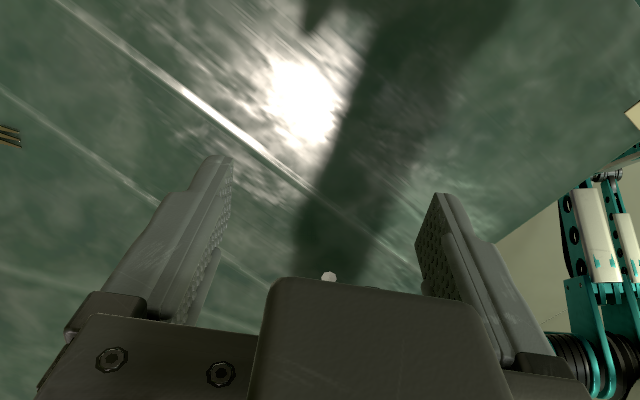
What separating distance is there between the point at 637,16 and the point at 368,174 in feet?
0.646

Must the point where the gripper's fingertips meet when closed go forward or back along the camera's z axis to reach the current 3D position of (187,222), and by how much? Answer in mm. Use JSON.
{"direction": "back", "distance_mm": 48}

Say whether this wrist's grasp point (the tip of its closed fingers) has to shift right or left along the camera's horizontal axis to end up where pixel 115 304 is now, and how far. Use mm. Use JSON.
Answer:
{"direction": "left", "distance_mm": 47}

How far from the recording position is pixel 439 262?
0.135 metres

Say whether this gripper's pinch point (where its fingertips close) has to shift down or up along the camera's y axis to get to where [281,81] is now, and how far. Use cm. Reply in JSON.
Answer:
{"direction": "up", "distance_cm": 8.7}

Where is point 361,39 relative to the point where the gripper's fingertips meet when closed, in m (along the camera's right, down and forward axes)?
(0.024, -0.110, 0.103)

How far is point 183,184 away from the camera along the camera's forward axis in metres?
0.332

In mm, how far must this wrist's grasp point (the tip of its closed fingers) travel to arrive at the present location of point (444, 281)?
54

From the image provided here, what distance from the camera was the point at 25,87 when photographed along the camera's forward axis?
11.82 inches

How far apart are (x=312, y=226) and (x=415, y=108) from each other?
0.132 m

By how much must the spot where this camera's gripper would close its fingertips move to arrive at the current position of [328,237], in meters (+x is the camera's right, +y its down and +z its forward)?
(0.004, 0.032, 0.189)

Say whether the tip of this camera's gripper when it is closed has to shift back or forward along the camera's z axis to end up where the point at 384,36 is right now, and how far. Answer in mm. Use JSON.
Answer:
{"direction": "forward", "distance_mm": 101}

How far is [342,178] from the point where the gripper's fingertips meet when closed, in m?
0.159

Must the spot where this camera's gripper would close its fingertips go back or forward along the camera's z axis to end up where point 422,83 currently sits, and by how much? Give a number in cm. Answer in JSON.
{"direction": "forward", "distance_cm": 11.4}

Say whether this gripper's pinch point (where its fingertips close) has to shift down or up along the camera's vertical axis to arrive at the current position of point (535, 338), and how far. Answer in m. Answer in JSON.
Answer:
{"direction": "down", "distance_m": 0.033}

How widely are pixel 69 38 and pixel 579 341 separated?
0.659 metres

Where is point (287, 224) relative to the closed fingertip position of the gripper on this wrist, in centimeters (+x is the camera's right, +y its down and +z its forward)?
(-3.3, 2.0, 18.6)

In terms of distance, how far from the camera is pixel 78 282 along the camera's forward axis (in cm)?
40.5

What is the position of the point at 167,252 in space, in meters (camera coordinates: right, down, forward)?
(-0.039, 0.013, 0.099)

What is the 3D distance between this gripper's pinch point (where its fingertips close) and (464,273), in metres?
0.062
